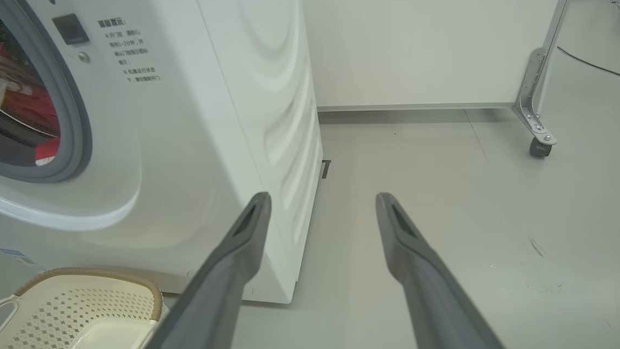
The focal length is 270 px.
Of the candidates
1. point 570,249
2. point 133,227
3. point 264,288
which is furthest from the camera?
point 570,249

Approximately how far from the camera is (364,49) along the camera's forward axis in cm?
76.0

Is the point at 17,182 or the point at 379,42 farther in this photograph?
the point at 379,42

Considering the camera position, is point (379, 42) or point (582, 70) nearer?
point (379, 42)

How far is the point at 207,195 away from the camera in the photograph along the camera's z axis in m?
0.289

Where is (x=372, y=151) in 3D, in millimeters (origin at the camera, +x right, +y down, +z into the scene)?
(187, -70, 821)

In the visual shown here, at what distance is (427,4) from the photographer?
0.668 meters

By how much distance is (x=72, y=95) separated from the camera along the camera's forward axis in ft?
0.838

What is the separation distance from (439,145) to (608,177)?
0.392m

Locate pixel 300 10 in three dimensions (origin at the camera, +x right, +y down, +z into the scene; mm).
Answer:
(-21, -338, 578)

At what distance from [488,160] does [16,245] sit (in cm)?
106.5

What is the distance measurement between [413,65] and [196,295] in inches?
32.74

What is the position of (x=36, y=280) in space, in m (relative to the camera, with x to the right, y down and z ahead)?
(-0.457, 0.175, 0.416)

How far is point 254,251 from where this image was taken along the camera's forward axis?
0.085 m

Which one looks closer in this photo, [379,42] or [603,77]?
[379,42]

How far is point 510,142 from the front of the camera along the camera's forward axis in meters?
0.755

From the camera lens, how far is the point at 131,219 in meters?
0.339

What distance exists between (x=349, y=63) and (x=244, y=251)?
2.614 feet

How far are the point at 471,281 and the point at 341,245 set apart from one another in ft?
0.830

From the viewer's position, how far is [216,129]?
248 millimetres

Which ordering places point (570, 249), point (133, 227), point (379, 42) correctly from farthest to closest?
1. point (379, 42)
2. point (570, 249)
3. point (133, 227)

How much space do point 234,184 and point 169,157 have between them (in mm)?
66

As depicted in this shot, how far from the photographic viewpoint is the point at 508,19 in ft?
2.151
